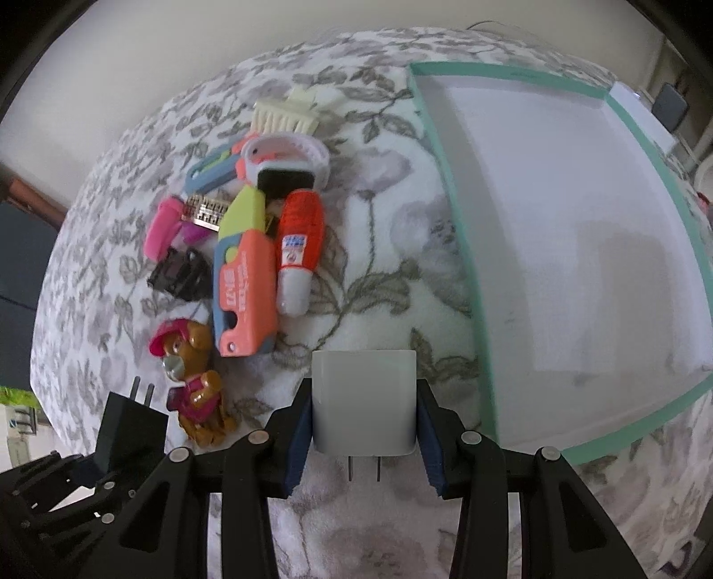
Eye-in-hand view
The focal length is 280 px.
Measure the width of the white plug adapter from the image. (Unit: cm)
Approximately 3.9 cm.
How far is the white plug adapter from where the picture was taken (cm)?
9.8 cm.
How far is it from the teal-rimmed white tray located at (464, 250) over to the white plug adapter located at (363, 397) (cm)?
Estimated: 9.4 cm.
